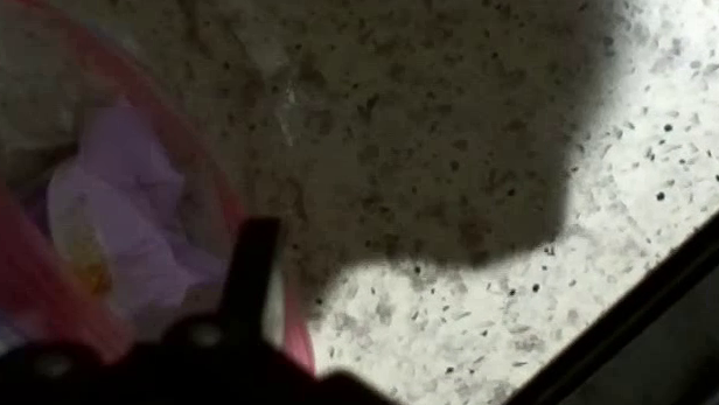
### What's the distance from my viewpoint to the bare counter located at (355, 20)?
~23.3 cm

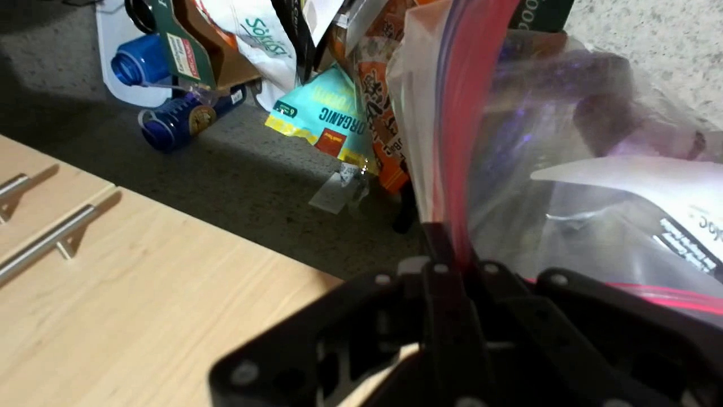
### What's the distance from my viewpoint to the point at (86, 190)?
~41.3 cm

